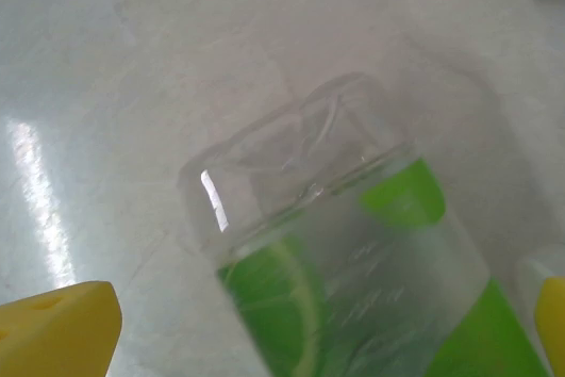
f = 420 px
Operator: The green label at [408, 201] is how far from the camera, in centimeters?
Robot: Roughly 8.6 cm.
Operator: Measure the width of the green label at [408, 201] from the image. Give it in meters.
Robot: Looks like 0.011 m.
